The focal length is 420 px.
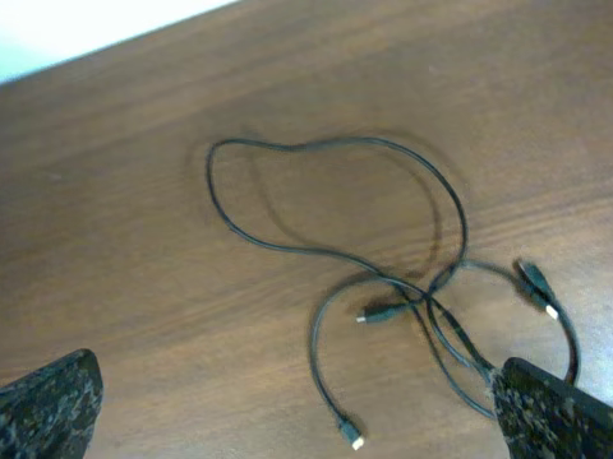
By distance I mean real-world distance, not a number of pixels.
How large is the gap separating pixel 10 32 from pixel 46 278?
12.52 inches

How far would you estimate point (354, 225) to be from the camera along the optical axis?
1.552 feet

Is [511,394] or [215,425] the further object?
[215,425]

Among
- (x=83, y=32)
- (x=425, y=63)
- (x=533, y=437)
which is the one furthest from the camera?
(x=83, y=32)

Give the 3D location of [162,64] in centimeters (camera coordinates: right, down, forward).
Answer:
(-19.6, -22.5, 56.4)

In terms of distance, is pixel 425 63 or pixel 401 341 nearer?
pixel 401 341

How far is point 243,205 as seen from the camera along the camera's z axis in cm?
49.8

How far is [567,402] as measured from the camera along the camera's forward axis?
0.241ft

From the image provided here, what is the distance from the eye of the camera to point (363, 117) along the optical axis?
50.3 cm

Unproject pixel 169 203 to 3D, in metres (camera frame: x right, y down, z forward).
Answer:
(-0.169, -0.032, 0.512)

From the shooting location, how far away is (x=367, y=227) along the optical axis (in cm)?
47.0

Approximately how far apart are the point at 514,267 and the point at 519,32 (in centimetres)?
29.1

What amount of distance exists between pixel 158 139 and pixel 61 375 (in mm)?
501

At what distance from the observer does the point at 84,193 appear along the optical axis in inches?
20.97

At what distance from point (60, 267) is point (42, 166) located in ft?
0.476

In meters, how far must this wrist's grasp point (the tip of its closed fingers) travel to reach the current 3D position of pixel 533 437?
0.049

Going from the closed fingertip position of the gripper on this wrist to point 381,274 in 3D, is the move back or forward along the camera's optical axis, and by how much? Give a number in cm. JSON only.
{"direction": "forward", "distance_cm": 35.9}

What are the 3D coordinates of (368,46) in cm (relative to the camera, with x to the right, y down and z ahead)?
(7.9, -23.3, 52.6)

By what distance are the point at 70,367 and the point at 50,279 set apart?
507 mm

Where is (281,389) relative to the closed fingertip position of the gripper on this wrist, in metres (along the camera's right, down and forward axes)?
(-0.026, 0.137, 0.347)

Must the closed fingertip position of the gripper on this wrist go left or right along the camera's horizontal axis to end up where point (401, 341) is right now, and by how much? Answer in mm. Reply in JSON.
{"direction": "right", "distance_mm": 101}

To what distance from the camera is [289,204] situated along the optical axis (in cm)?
49.0

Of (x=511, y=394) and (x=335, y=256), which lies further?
(x=335, y=256)

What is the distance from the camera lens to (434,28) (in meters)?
0.519

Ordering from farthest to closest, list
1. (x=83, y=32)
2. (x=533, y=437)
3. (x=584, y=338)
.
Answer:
(x=83, y=32)
(x=584, y=338)
(x=533, y=437)

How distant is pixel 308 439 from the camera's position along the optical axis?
1.399 feet

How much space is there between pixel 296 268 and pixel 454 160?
21.9cm
